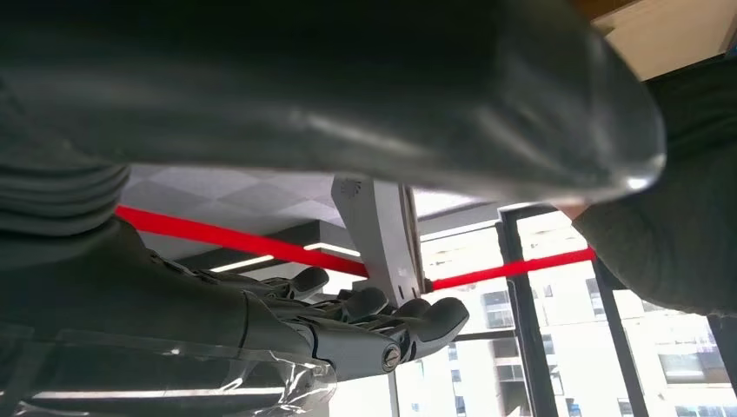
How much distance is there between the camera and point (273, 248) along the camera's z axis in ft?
3.22

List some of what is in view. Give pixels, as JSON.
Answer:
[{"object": "windows", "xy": [521, 348]}]
